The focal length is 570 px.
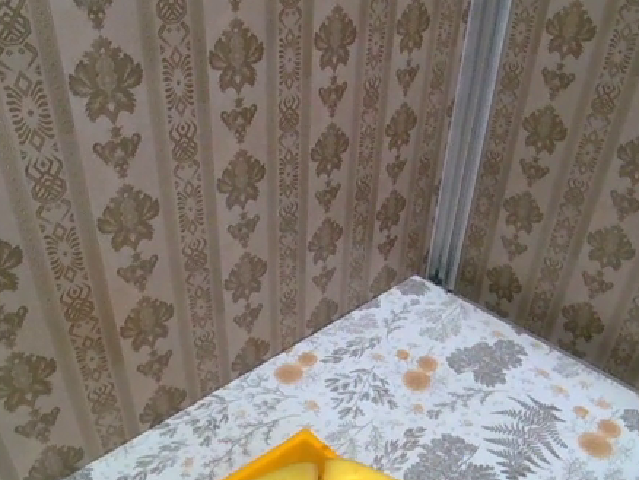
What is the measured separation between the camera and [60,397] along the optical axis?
1.940 feet

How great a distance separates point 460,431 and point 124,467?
419 mm

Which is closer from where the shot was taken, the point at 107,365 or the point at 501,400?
the point at 107,365

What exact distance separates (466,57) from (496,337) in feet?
1.399

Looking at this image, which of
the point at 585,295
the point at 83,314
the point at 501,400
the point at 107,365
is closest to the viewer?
the point at 83,314

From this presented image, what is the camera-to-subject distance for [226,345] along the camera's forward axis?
2.449 feet

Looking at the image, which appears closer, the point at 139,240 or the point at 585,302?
the point at 139,240

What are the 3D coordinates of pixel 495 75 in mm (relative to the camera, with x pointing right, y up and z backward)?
(261, 243, -866)

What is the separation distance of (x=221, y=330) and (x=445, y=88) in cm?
48.5

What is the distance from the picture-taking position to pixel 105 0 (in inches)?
18.74

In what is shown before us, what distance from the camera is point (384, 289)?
3.204ft

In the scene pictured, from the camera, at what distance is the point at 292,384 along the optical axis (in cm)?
78.0

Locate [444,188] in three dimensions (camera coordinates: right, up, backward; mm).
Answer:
(209, 84, -971)

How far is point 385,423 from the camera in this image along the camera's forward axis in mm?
726

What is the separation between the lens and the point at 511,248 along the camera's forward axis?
3.108ft

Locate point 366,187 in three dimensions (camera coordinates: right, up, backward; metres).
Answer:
(0.068, 0.074, -0.831)

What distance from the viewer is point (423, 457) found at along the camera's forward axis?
2.235 feet

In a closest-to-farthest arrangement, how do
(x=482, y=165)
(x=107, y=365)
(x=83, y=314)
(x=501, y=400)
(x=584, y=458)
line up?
(x=83, y=314)
(x=107, y=365)
(x=584, y=458)
(x=501, y=400)
(x=482, y=165)

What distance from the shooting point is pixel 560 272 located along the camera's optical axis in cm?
89.5

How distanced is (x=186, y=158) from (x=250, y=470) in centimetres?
32.8

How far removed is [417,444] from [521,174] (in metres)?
0.447

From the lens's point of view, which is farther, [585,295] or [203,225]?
[585,295]

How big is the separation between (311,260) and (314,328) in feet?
0.430
